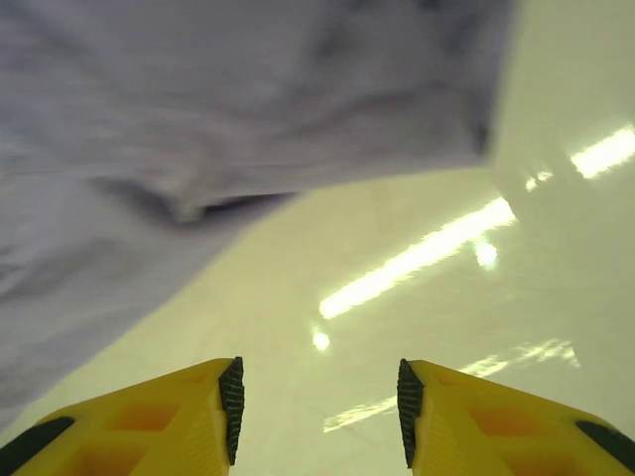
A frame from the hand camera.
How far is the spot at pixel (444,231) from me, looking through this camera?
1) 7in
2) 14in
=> 1
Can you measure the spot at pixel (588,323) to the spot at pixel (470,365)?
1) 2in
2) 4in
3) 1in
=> 1
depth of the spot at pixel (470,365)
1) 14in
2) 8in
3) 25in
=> 2
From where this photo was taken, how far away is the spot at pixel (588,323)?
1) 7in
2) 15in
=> 1
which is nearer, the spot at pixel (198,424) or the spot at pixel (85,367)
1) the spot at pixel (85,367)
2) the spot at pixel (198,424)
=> 2
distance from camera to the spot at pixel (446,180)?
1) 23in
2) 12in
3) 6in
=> 3
